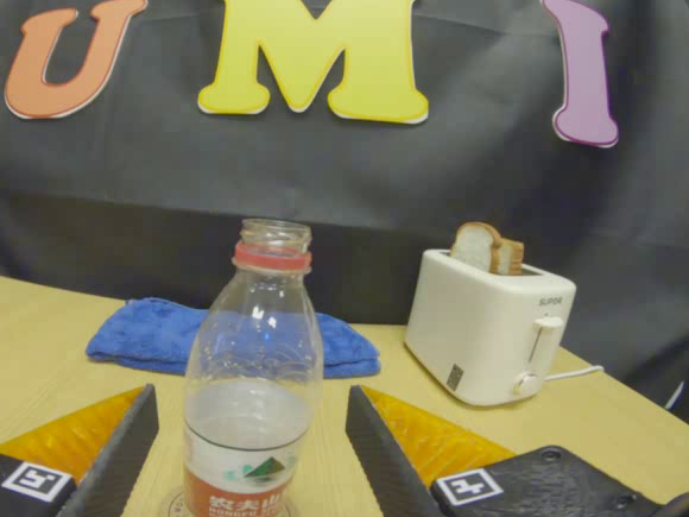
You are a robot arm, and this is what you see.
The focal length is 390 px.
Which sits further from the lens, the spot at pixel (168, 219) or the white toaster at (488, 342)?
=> Measured from the camera, the farther of the white toaster at (488, 342) and the spot at pixel (168, 219) is the spot at pixel (168, 219).
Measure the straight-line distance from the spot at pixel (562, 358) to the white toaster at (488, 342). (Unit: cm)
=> The Euclidean distance from the spot at pixel (562, 358) to the white toaster at (488, 342) measures 26.2 cm.
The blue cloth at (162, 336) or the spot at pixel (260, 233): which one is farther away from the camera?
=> Of the two, the blue cloth at (162, 336) and the spot at pixel (260, 233), the farther is the blue cloth at (162, 336).
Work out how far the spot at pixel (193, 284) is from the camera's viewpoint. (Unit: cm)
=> Seen from the camera, the spot at pixel (193, 284) lies at a depth of 59.7 cm.
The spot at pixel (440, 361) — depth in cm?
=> The camera sees the spot at pixel (440, 361) at a depth of 45.8 cm.
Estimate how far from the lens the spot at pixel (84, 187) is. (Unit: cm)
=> The distance from the camera to the spot at pixel (84, 187) is 53.6 cm.
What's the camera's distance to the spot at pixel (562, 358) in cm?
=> Relative to the camera, the spot at pixel (562, 358) sits at a depth of 52.0 cm.
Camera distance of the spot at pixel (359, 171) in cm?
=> From the lens, the spot at pixel (359, 171) is about 54.9 cm away.
